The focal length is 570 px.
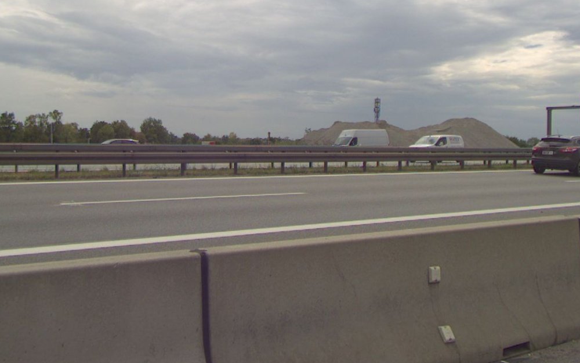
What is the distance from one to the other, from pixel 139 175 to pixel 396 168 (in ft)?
34.4

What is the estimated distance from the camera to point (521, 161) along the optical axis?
22.9m

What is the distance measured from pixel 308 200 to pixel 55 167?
380 inches

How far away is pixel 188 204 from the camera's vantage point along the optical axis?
10.4 meters

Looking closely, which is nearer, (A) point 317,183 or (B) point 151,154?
(A) point 317,183

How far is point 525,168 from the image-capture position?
81.5ft

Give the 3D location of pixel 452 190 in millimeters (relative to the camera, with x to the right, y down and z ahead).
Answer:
(3984, 182, 15044)

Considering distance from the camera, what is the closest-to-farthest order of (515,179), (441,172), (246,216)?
(246,216) → (515,179) → (441,172)

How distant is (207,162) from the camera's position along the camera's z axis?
21124 millimetres

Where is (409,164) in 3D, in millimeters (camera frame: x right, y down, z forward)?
(4925, -751, 25069)

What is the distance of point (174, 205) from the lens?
10286 millimetres

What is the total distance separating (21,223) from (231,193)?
5.41 meters

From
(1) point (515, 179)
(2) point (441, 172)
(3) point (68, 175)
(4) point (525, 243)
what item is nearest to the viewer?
(4) point (525, 243)

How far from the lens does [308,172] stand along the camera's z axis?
18.9 meters

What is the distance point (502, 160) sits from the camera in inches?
918

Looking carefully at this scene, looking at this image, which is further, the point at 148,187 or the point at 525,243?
the point at 148,187

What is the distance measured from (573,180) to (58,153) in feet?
51.9

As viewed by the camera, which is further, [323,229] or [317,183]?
[317,183]

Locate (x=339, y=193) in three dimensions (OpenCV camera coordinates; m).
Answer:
(1.09, 0.25, 13.26)

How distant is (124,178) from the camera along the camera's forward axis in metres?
14.6

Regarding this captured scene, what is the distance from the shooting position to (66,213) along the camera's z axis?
881 cm

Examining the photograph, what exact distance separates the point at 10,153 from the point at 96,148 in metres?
2.35

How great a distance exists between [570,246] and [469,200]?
27.3 feet
